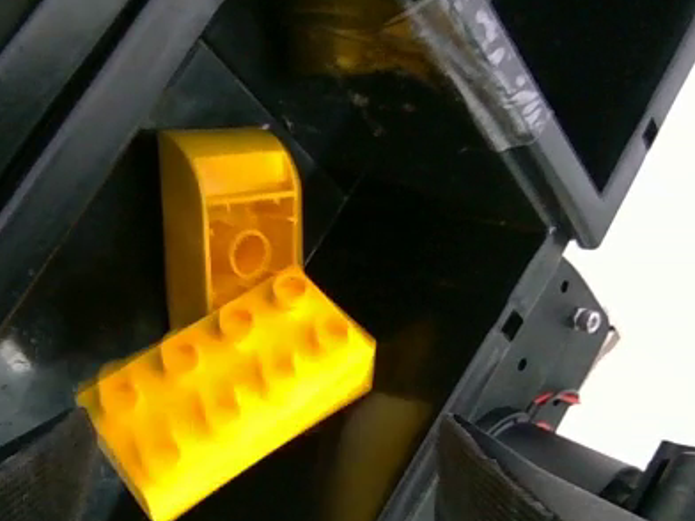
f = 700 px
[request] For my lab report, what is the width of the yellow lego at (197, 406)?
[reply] 35 millimetres
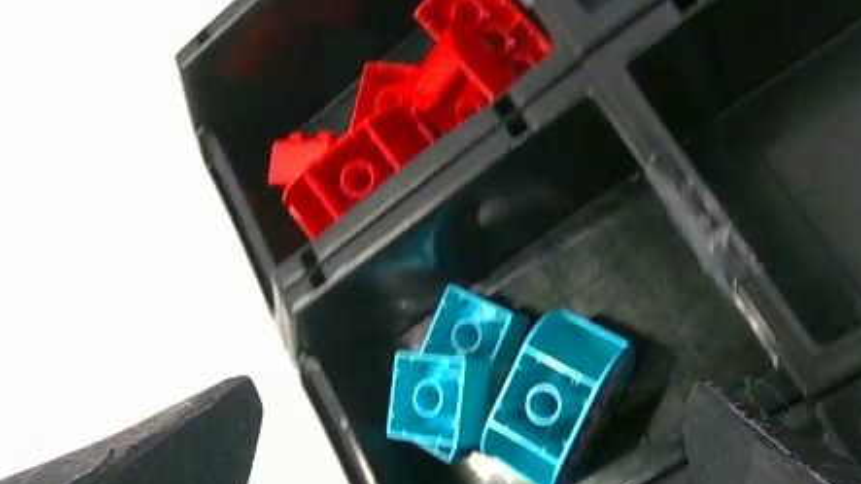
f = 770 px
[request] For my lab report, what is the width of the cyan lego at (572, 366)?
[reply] 35 millimetres
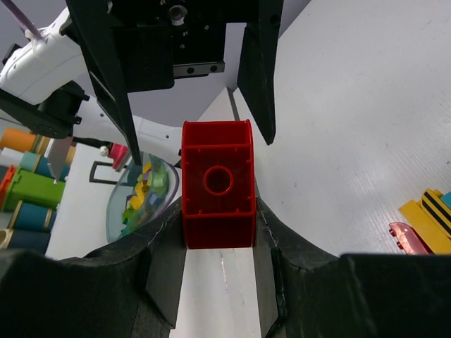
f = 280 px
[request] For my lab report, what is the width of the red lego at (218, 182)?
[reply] 31 millimetres
